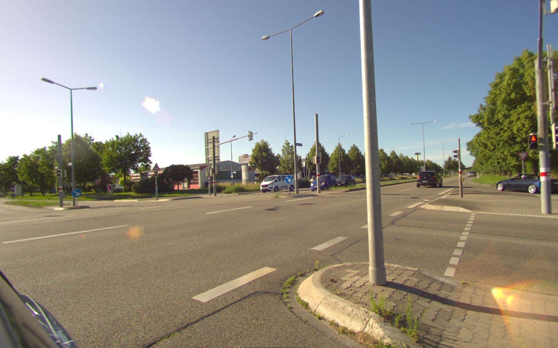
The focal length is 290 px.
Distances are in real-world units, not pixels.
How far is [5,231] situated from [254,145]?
138ft

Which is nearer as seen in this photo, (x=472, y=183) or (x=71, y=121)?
(x=71, y=121)

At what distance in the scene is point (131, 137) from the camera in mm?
52444

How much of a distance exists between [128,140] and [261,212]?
4604cm

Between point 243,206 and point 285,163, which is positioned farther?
point 285,163

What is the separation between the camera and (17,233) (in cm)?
883

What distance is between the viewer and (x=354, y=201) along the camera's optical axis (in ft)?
55.4

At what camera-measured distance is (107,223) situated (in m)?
10.4

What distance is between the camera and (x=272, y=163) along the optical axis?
4922 cm

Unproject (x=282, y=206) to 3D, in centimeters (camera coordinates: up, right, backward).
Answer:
(-169, 43, -1519)

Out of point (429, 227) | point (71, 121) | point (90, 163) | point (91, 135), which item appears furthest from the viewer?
point (91, 135)

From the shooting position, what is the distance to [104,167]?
48869mm

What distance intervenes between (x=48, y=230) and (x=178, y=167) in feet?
134

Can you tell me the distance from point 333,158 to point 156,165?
53.9 m

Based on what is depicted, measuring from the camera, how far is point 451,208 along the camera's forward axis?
1160 cm

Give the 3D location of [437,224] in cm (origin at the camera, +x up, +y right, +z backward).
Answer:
(-149, 484, -863)

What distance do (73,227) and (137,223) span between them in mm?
1983

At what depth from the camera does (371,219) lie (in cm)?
1004

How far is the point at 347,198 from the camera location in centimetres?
1933

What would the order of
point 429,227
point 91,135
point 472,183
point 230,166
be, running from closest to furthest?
point 429,227
point 472,183
point 230,166
point 91,135

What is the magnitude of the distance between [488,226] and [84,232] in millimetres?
11804

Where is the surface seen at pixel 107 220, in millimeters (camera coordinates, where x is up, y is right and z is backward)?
(-1796, -6506, -11271)
